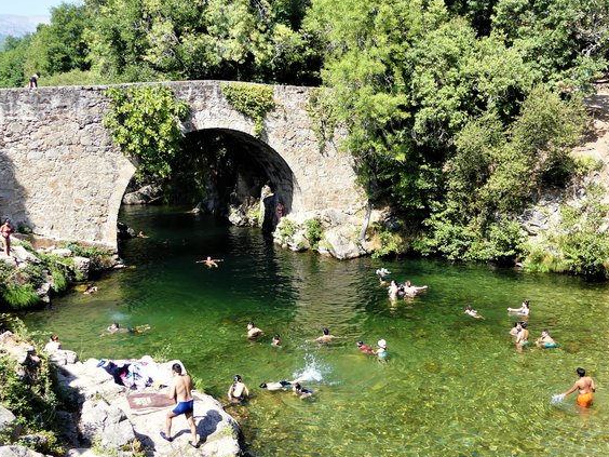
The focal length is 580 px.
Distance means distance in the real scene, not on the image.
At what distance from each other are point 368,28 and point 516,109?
27.0 feet

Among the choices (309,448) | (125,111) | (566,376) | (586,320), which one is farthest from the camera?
(125,111)

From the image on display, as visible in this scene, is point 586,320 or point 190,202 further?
point 190,202

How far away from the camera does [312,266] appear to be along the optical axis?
28016 mm

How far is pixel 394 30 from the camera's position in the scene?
90.9ft

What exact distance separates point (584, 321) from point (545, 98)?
10857mm

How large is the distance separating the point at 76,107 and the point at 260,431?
18.1 metres

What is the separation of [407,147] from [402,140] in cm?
42

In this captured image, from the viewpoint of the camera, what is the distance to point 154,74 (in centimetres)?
3409

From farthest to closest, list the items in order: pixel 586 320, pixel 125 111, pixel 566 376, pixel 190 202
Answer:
pixel 190 202 → pixel 125 111 → pixel 586 320 → pixel 566 376

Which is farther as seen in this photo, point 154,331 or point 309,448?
point 154,331

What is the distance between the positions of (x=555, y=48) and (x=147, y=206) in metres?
34.6

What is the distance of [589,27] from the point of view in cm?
2747

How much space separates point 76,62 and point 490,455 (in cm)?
5717

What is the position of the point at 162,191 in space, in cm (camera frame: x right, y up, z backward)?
(-1257, 325, -5156)

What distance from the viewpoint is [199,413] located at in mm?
12849

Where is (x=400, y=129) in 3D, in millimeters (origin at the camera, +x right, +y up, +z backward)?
(4730, 4906, -28436)

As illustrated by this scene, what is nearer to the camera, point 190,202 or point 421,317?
point 421,317

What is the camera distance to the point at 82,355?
682 inches

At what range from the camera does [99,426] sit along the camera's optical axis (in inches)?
452

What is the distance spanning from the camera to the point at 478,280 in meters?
24.6

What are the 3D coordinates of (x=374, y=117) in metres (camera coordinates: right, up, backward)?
(3.21, 5.11, -26.50)

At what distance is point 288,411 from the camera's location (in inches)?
561
